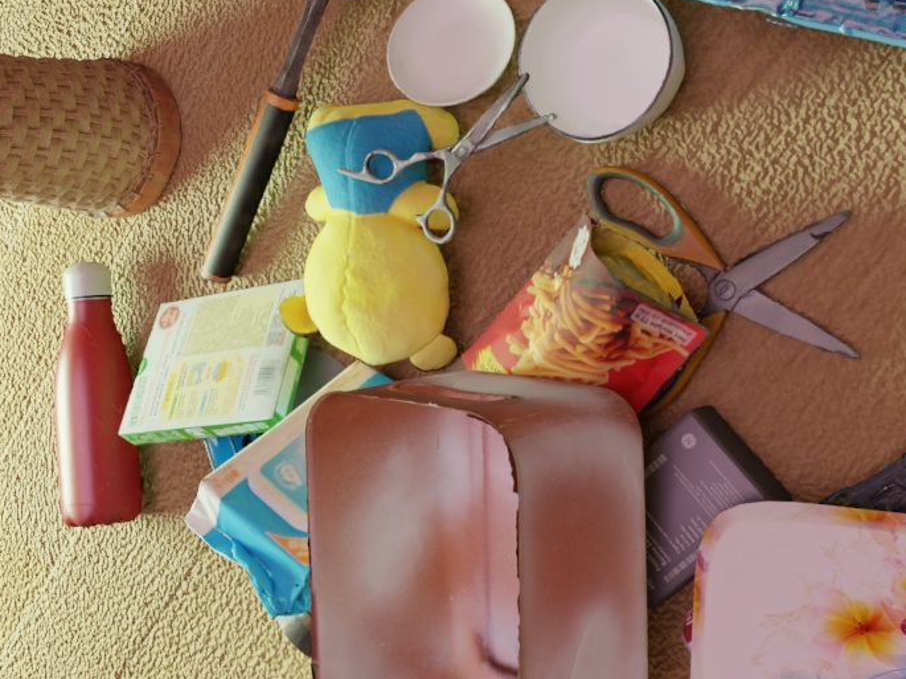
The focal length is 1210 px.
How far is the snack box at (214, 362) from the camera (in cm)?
102.6
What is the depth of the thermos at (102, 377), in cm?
111.6
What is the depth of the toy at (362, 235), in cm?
95.3
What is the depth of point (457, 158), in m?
0.87
